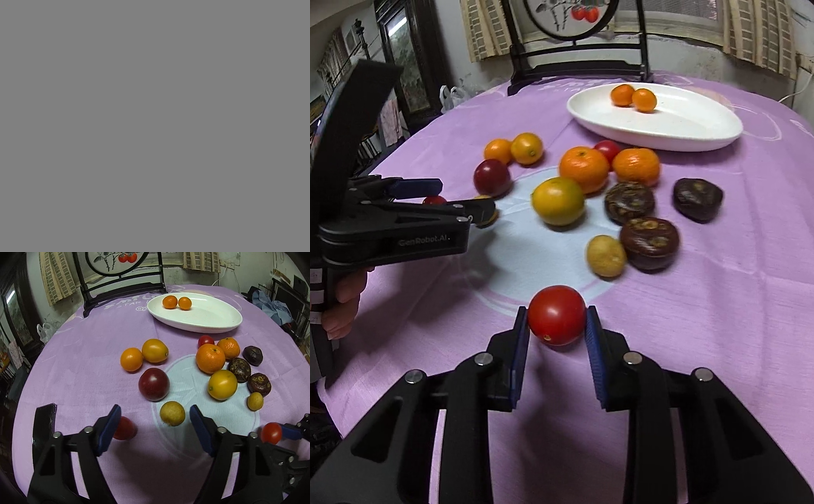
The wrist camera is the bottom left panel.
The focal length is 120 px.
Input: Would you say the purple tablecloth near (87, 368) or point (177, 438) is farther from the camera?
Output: Probably the purple tablecloth near (87, 368).
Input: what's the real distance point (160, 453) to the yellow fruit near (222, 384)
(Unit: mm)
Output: roughly 103 mm
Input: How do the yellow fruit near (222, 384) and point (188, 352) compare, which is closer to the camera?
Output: The yellow fruit near (222, 384).
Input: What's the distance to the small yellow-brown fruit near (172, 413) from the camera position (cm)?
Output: About 11.8 cm.
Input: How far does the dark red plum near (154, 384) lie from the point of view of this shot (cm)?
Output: 13.2 cm, roughly.
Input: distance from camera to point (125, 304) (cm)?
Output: Roughly 35.6 cm.
